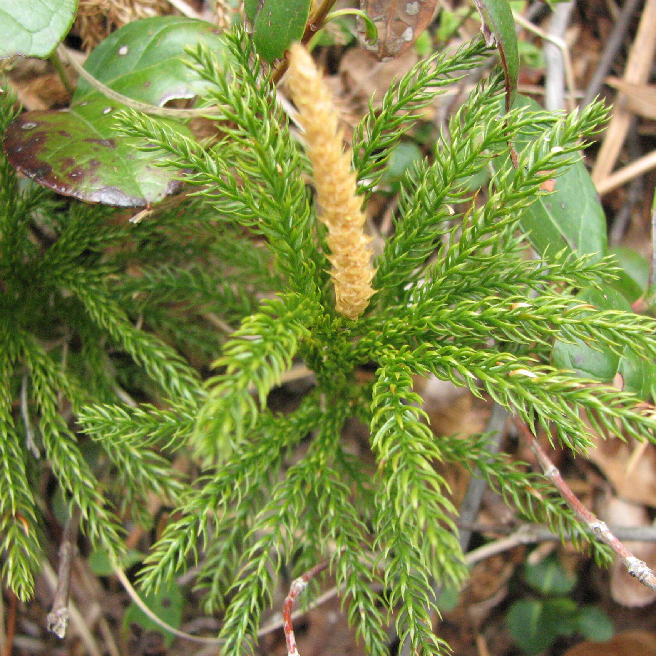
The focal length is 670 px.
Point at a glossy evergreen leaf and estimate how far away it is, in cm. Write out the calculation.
Location: (91, 117)
Endpoints: (52, 187), (194, 21)
Apparent span = √((194 − 52)² + (187 − 21)²) = 218 px
Real span ≈ 4.2 cm
Distance = focal length × real span ÷ apparent span = 670 × 4.2 ÷ 218 = 12.9 cm
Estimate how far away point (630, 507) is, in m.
0.183
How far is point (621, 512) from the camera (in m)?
0.183
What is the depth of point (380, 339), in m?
0.119
